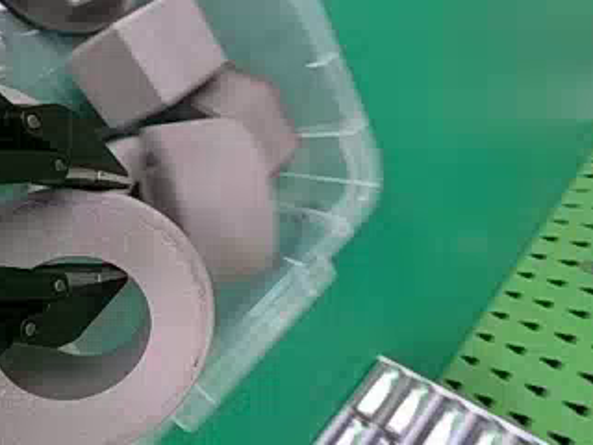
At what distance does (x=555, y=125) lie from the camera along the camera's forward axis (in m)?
0.758

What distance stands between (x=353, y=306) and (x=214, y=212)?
33.5 centimetres

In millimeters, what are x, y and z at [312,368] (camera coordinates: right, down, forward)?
(18, 171, 470)

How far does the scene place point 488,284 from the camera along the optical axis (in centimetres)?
69.2

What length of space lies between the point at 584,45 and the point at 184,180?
913 millimetres

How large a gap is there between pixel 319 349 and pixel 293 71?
32.8 centimetres

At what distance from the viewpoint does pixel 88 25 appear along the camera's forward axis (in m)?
0.262

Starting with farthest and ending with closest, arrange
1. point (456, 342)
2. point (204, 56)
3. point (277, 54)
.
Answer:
1. point (456, 342)
2. point (277, 54)
3. point (204, 56)

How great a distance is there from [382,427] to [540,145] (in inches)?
22.98

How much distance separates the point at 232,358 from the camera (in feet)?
0.766

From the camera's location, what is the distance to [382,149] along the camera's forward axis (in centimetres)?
49.0

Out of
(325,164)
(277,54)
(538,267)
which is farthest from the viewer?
(538,267)

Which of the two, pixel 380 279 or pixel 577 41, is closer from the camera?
pixel 380 279

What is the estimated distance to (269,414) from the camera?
17.33 inches

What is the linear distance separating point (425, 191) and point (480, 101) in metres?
0.179

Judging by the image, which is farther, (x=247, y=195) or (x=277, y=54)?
(x=277, y=54)

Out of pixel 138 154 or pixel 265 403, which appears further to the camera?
pixel 265 403

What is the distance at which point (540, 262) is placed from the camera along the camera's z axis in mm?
727

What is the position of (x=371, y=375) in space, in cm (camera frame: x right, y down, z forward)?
(9.7, 19.9, 51.9)

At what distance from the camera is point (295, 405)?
0.462 metres

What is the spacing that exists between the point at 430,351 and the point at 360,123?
0.469 m

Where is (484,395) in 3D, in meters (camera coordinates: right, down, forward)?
(0.277, 0.256, 0.588)

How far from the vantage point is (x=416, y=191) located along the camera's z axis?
1.772 feet
